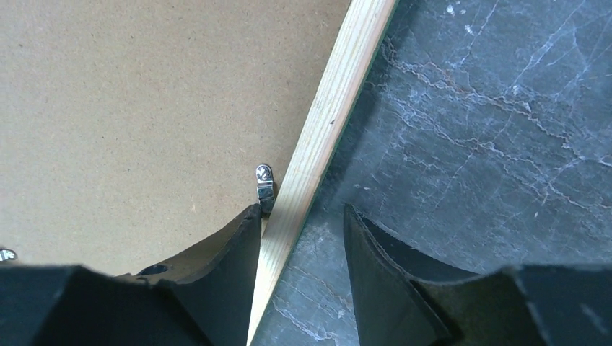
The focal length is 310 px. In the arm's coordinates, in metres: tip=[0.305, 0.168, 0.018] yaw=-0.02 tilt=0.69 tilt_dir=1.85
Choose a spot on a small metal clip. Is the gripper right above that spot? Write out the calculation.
Small metal clip: pixel (264, 171)
Where the gripper would land: (301, 209)
Gap right in the image ≈ -0.018 m
Gap up in the image ≈ 0.019 m
Image right, in the arm's axes = (cos(yaw), sin(yaw)) = (cos(-0.02), sin(-0.02)) = (1.000, -0.020)
Image up, in the arm's axes = (-sin(yaw), cos(yaw)) = (0.020, 1.000)
Move = gap right × image right + gap up × image up = -0.018 × (1.000, -0.020) + 0.019 × (0.020, 1.000) = (-0.018, 0.019) m
Goal = tip + move = (0.305, 0.168) + (-0.018, 0.019) = (0.287, 0.187) m
Length of the move = √((-0.018)² + 0.019²) = 0.026 m
Lined up (within 0.02 m)? 0.026 ≥ 0.02, so no
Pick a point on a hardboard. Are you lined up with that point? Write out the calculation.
Hardboard: pixel (160, 89)
Where the gripper would land: (301, 209)
Gap right in the image ≈ -0.071 m
Gap up in the image ≈ 0.058 m
Image right, in the arm's axes = (cos(yaw), sin(yaw)) = (cos(-0.02), sin(-0.02)) = (1.000, -0.020)
Image up, in the arm's axes = (-sin(yaw), cos(yaw)) = (0.020, 1.000)
Move = gap right × image right + gap up × image up = -0.071 × (1.000, -0.020) + 0.058 × (0.020, 1.000) = (-0.070, 0.059) m
Goal = tip + move = (0.305, 0.168) + (-0.070, 0.059) = (0.235, 0.227) m
Length of the move = √((-0.070)² + 0.059²) = 0.092 m
Lined up (within 0.02 m)? 0.092 ≥ 0.02, so no
